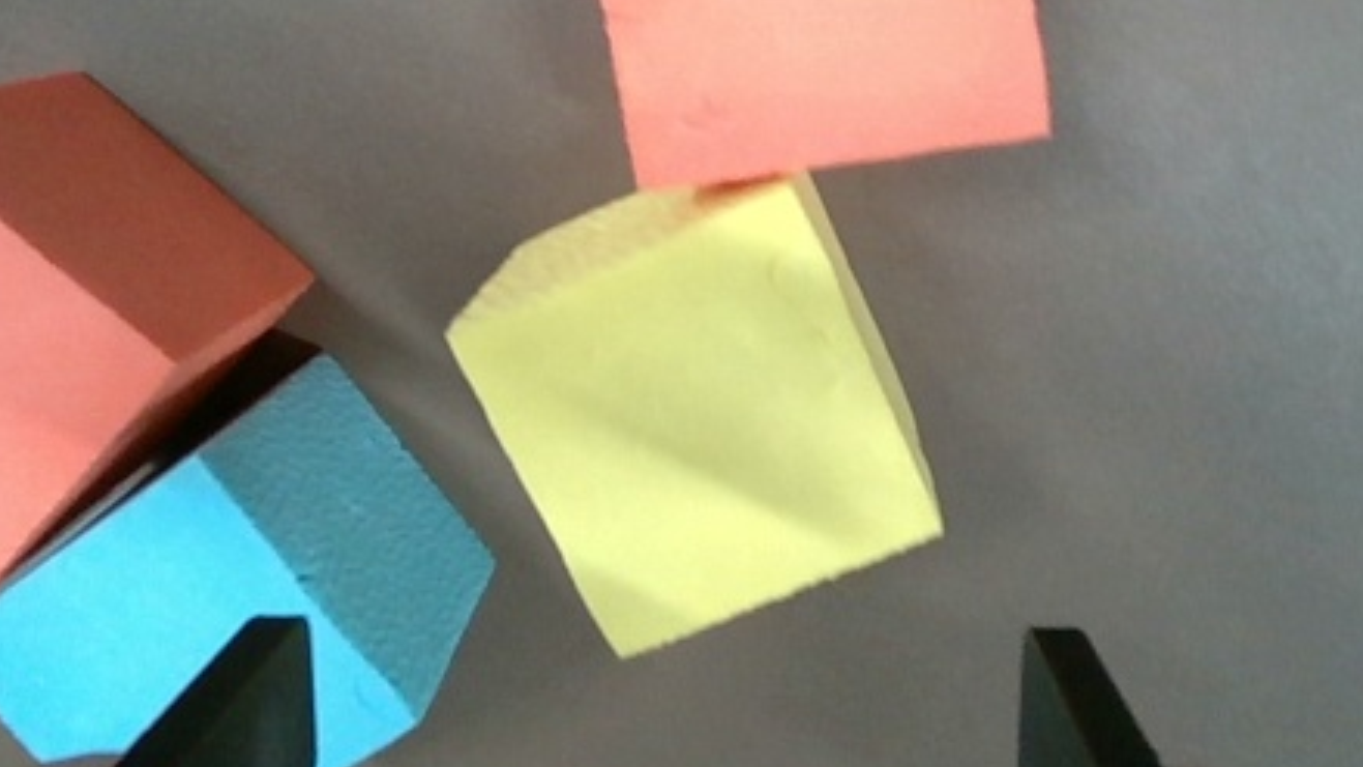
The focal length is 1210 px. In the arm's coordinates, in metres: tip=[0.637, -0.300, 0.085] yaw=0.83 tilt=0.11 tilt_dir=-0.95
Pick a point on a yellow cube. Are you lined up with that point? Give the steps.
Yellow cube: at (697, 414)
Going straight down, the gripper lands at: (686, 578)
Offset right in the image ≈ 0.003 m
Offset up in the image ≈ 0.028 m
Image right, in the arm's axes = (cos(yaw), sin(yaw)) = (cos(0.83), sin(0.83)) = (0.675, 0.738)
Image up, in the arm's axes = (-sin(yaw), cos(yaw)) = (-0.738, 0.675)
Move = offset right · image right + offset up · image up = 0.003 · (0.675, 0.738) + 0.028 · (-0.738, 0.675) = (-0.019, 0.021) m
New position = tip + move = (0.637, -0.300) + (-0.019, 0.021) = (0.618, -0.279) m
Length of the move = √((-0.019)² + 0.021²) = 0.028 m
Lined up (within 0.02 m)? 0.028 ≥ 0.02, so no
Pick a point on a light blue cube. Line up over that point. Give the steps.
Light blue cube: at (209, 591)
Going straight down, the gripper lands at: (686, 578)
Offset right in the image ≈ -0.080 m
Offset up in the image ≈ -0.003 m
Image right, in the arm's axes = (cos(yaw), sin(yaw)) = (cos(0.83), sin(0.83)) = (0.675, 0.738)
Image up, in the arm's axes = (-sin(yaw), cos(yaw)) = (-0.738, 0.675)
Move = offset right · image right + offset up · image up = -0.080 · (0.675, 0.738) + (-0.003) · (-0.738, 0.675) = (-0.052, -0.061) m
New position = tip + move = (0.637, -0.300) + (-0.052, -0.061) = (0.585, -0.361) m
Length of the move = √((-0.052)² + (-0.061)²) = 0.080 m
Lined up to begin with (within 0.02 m)? 0.080 ≥ 0.02, so no
